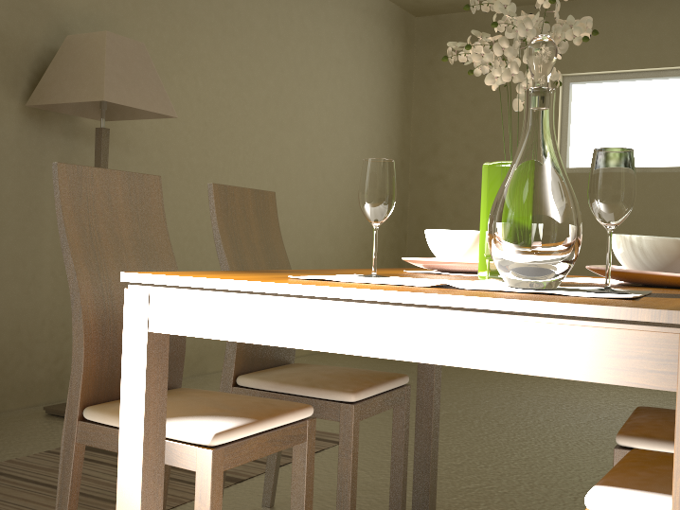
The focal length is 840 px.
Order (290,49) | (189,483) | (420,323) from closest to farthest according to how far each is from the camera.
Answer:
(420,323)
(189,483)
(290,49)

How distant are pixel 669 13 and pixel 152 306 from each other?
6.39m

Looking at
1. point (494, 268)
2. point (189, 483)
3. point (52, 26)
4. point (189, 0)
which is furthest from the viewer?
point (189, 0)

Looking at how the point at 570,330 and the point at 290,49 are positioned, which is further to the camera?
the point at 290,49

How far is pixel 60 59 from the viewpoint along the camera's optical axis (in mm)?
3887

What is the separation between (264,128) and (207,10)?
0.91 m

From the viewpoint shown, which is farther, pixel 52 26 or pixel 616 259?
pixel 616 259

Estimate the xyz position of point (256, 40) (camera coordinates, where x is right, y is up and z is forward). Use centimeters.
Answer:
(-56, 143, 559)

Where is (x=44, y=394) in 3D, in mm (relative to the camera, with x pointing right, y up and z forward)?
(-1459, -688, 4142)

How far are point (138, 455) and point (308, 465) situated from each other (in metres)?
0.59

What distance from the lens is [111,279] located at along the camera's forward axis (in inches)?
77.1

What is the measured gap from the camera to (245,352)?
2.42 metres

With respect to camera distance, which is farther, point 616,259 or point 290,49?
point 616,259

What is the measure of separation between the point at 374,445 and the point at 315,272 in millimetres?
1917

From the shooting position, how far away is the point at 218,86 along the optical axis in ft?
17.2

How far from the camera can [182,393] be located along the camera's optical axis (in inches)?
78.9

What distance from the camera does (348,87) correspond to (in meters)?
6.74

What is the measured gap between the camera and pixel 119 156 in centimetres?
452

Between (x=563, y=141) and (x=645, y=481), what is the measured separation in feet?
20.2

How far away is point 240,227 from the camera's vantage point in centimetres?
251

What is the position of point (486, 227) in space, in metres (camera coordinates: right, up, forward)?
(0.30, 0.06, 1.74)

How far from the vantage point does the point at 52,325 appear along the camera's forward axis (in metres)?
4.17

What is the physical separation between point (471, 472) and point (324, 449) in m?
0.62
